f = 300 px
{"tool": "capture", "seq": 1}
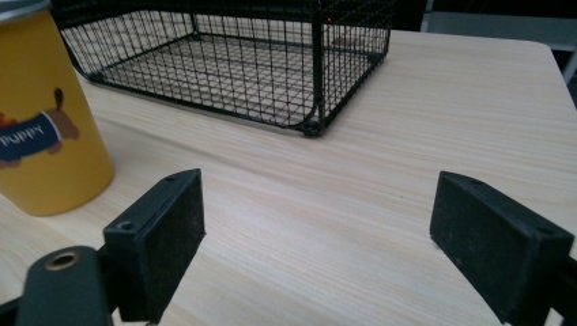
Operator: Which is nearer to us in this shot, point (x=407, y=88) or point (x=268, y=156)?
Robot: point (x=268, y=156)
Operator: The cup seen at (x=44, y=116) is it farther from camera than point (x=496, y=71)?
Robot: nope
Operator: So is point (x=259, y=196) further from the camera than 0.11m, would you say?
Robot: yep
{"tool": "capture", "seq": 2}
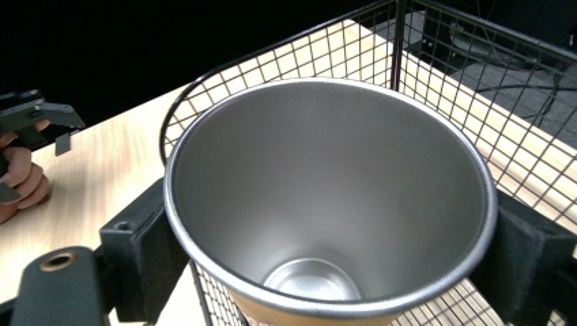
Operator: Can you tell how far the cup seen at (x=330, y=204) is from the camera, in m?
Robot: 0.128
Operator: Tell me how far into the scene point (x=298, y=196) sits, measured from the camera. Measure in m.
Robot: 0.126
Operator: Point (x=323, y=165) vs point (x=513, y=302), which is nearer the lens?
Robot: point (x=513, y=302)
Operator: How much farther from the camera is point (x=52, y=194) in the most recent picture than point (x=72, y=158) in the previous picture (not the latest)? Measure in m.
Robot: 0.204
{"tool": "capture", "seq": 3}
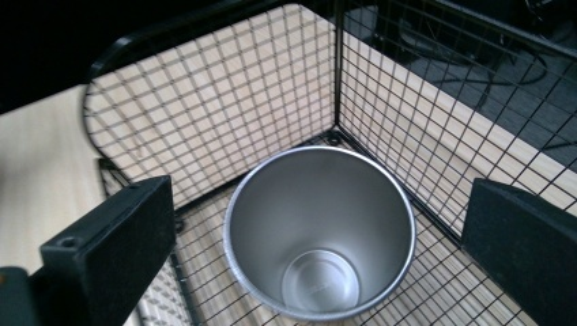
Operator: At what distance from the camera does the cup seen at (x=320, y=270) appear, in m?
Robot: 0.231
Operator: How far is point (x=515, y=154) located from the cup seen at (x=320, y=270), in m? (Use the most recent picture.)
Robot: 0.221
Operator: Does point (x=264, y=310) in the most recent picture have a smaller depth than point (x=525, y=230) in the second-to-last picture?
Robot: nope
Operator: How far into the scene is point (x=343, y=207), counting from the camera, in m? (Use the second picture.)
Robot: 0.126
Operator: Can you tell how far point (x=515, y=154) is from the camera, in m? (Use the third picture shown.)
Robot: 0.283
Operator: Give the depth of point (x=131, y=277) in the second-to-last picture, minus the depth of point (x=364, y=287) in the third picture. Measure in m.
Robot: -0.149
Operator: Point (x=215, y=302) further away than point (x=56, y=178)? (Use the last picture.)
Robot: nope
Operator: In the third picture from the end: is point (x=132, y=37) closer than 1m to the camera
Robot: yep
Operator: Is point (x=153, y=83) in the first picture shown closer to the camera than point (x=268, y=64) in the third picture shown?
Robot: yep
